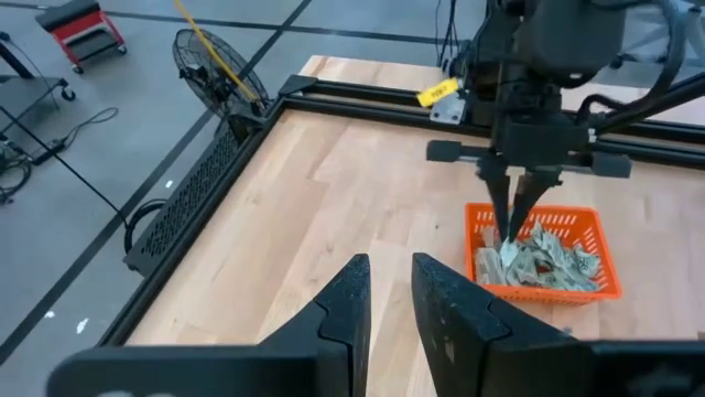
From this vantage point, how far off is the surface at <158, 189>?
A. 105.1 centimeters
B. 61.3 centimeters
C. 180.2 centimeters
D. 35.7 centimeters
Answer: C.
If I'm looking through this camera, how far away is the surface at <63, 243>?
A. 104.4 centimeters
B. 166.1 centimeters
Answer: B.
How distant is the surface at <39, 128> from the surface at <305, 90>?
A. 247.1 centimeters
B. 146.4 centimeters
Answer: A.
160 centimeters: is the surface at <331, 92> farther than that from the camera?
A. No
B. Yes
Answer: A.
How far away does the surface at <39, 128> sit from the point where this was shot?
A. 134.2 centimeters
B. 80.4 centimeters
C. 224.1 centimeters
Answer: C.
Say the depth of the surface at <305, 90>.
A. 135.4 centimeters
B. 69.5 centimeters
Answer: B.
